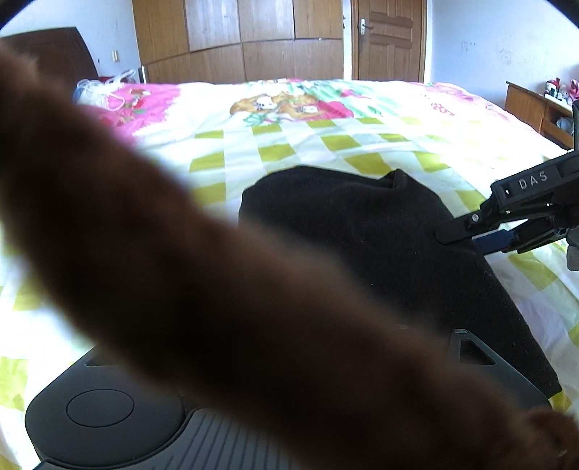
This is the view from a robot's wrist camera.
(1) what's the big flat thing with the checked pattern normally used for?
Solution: covering a bed
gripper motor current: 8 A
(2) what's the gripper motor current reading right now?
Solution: the gripper motor current is 8 A.
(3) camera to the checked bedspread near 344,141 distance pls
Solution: Approx. 42.3 centimetres
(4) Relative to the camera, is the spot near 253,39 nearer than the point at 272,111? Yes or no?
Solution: No
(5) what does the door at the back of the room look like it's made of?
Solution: brown wood
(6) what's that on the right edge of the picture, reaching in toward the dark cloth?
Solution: it's a black robotic gripper.
